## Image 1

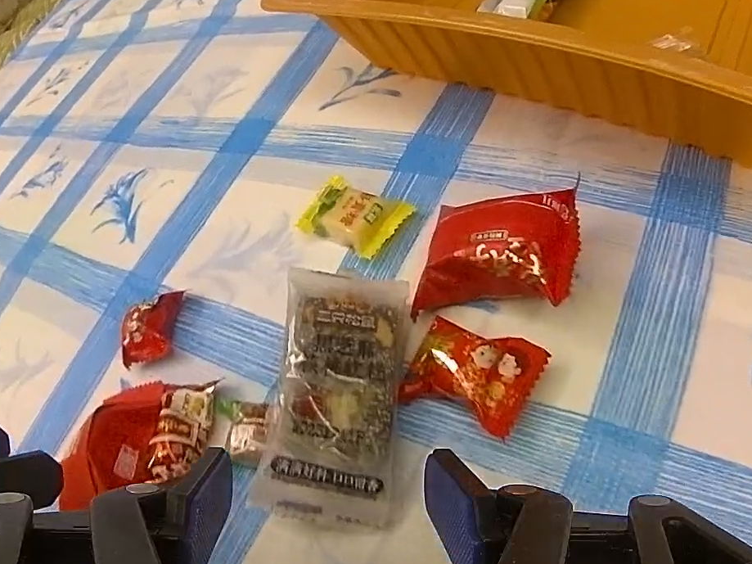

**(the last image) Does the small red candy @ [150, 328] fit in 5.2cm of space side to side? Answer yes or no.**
Yes

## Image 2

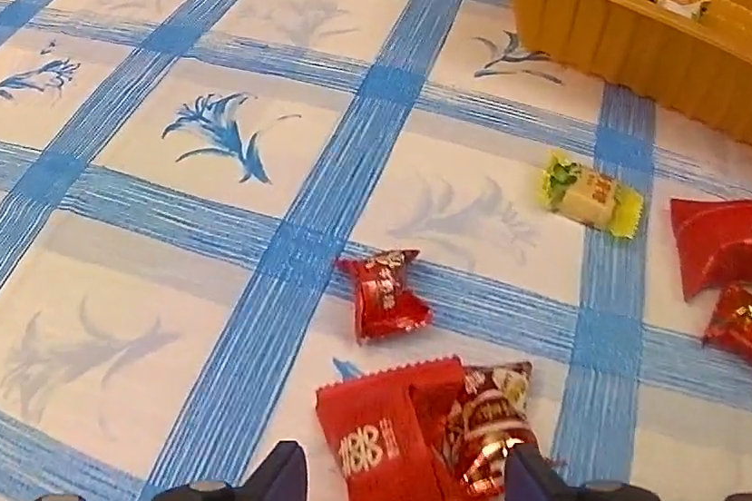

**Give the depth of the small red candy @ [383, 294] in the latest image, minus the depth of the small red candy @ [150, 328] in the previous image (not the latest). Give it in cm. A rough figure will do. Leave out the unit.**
-4

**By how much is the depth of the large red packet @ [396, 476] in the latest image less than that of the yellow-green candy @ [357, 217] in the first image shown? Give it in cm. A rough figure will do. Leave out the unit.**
7

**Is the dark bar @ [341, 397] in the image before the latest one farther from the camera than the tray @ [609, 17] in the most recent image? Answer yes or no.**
No

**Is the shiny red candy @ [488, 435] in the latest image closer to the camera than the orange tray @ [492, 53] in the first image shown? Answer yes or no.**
Yes

